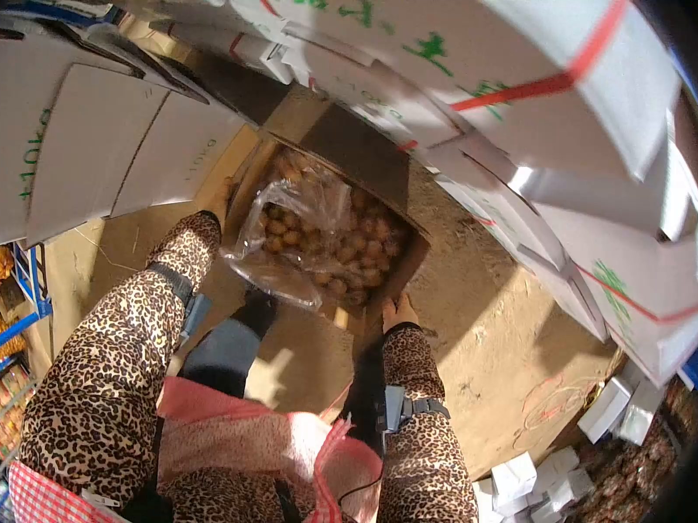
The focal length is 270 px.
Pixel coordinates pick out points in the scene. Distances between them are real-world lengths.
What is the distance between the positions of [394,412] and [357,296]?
0.347m

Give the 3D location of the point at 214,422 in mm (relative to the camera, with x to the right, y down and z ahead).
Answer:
(-216, 268, 344)

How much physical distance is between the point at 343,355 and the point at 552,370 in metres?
1.077

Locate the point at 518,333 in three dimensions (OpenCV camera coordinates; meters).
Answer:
(0.683, 0.280, 0.888)

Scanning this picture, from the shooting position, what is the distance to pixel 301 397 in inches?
39.25

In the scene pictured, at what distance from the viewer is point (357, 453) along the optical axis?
0.408 meters

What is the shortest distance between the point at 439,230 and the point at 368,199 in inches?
11.23

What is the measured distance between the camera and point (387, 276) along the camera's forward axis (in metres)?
0.628

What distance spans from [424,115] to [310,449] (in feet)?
1.805

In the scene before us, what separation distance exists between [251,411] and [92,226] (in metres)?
1.017

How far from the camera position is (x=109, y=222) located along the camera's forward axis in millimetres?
765

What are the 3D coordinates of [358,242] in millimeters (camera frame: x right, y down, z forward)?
(21, -43, 617)

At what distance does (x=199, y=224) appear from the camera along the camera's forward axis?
36.5 cm

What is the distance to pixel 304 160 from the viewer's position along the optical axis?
523mm

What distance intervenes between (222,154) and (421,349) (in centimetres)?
56.5

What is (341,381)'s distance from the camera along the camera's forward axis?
0.946 m

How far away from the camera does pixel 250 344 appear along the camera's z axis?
578 millimetres

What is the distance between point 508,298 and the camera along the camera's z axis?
0.846 m
